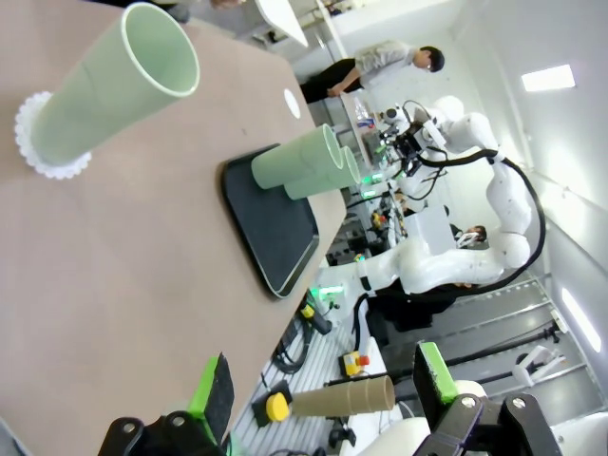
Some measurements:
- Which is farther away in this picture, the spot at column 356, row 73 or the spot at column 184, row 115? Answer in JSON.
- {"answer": "spot at column 356, row 73"}
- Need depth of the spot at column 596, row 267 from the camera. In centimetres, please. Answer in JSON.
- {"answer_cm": 257.4}
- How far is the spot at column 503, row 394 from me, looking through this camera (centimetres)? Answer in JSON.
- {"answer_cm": 270.4}
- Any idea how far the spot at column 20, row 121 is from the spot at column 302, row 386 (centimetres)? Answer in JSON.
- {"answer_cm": 88.1}
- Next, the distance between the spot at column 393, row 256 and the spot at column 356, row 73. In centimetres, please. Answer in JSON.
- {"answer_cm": 186.8}
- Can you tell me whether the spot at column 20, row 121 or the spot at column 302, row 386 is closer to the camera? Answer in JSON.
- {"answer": "spot at column 20, row 121"}
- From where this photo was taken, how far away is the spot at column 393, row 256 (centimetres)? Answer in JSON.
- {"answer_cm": 109.9}
